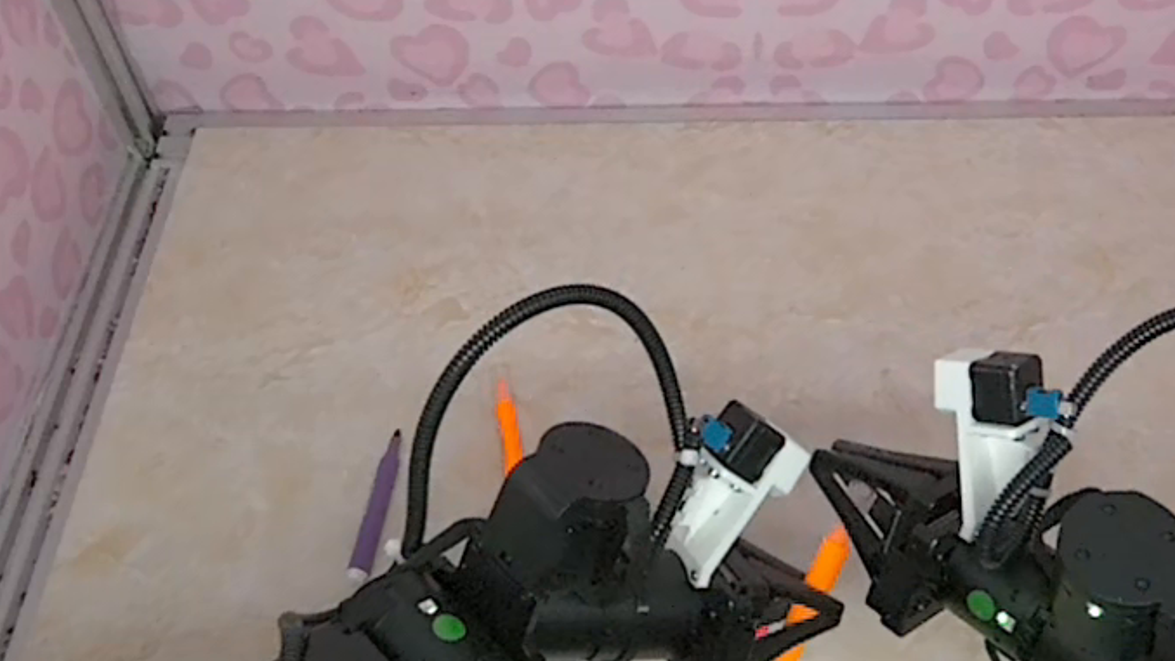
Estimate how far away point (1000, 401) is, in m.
0.633
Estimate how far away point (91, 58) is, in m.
1.181
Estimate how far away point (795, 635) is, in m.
0.732
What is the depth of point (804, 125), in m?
1.230
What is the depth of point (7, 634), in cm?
93.8
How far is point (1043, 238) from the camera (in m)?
1.142
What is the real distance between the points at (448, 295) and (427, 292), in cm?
1.8
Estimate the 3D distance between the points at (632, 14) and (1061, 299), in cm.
45.5
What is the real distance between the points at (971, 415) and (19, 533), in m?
0.761
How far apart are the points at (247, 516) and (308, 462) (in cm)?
5.9
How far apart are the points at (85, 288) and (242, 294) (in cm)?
16.5
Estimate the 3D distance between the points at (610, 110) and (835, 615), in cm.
64.1
